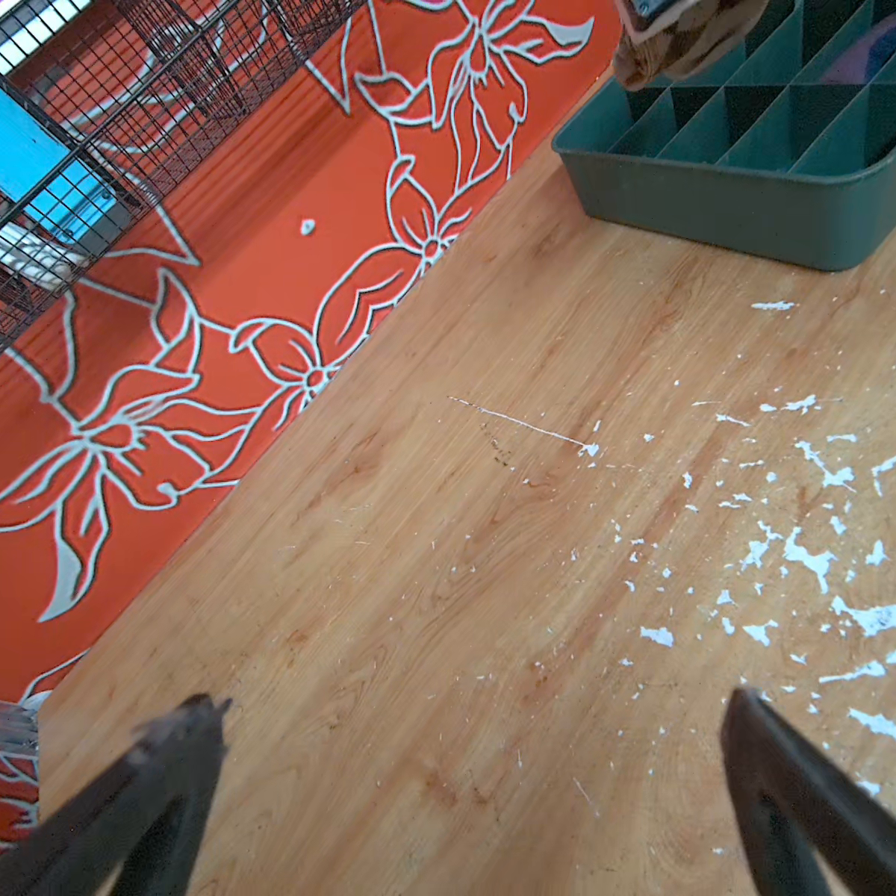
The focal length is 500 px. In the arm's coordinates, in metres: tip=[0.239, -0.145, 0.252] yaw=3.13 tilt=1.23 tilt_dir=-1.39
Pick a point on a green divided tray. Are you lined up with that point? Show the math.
Green divided tray: at (738, 172)
Spot straight below the gripper: (684, 828)
Error right in the image: about 0.153 m
Error up in the image: about 0.347 m
Image right, in the arm's axes = (cos(yaw), sin(yaw)) = (cos(3.13), sin(3.13)) = (-1.000, 0.012)
Image up, in the arm's axes = (-sin(yaw), cos(yaw)) = (-0.012, -1.000)
Move = error right * image right + error up * image up = 0.153 * (-1.000, 0.012) + 0.347 * (-0.012, -1.000) = (-0.157, -0.345) m
New position = tip + move = (0.239, -0.145) + (-0.157, -0.345) = (0.082, -0.490) m
Length of the move = sqrt((-0.157)^2 + (-0.345)^2) = 0.379 m
Lined up (within 0.02 m)? 0.379 >= 0.02, so no
